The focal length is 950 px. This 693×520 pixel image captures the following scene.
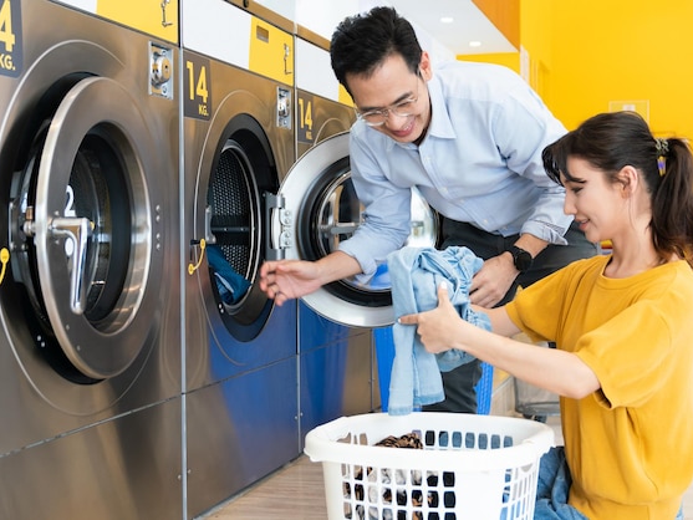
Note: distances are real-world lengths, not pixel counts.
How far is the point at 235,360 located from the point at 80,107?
112 cm

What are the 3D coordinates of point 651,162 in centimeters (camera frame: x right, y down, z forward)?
(55, -18, 173)

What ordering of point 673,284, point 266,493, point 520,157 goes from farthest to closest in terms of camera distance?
point 266,493 > point 520,157 > point 673,284

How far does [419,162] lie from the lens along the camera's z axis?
2.36 metres

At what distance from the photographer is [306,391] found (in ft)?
11.1

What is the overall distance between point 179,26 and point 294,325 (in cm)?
118

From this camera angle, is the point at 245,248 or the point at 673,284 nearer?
the point at 673,284

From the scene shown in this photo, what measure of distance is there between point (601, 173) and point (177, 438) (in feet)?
4.42

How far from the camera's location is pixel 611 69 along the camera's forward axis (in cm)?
786

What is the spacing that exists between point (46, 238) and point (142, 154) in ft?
1.71

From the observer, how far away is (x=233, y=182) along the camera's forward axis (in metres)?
3.03

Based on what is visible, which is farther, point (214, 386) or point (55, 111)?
point (214, 386)

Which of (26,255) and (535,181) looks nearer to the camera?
(26,255)

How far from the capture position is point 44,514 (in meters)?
1.94

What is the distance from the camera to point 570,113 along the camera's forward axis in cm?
792

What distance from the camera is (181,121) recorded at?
2.48 meters

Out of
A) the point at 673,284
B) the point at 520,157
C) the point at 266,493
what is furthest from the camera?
the point at 266,493

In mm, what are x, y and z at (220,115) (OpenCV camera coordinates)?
(-355, -410, 2689)

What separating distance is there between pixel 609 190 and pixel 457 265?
1.01 feet

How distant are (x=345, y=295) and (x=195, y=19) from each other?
869 millimetres

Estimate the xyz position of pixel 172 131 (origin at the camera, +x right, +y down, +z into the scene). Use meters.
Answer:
(-0.45, -0.33, 2.44)

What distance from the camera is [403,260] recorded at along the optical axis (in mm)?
1644

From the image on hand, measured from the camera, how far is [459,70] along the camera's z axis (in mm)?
2352
